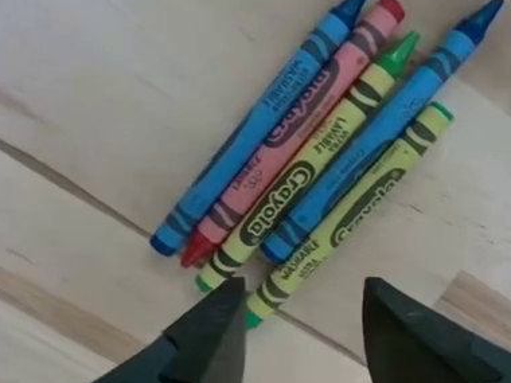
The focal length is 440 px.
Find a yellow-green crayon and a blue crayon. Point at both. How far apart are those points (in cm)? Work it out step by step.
Yellow-green crayon: at (377, 81), depth ≈ 11.6 cm
Blue crayon: at (464, 38), depth ≈ 11.3 cm
Difference in the image plane ≈ 2.4 cm
Depth difference = 11.6 - 11.3 = 0.3 cm
Distance = √(difference in the image plane² + depth difference²) = √(2.4² + 0.3²) = 2.4 cm
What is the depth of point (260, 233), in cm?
12.6
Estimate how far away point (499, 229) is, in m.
0.13
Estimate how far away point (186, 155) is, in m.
0.13
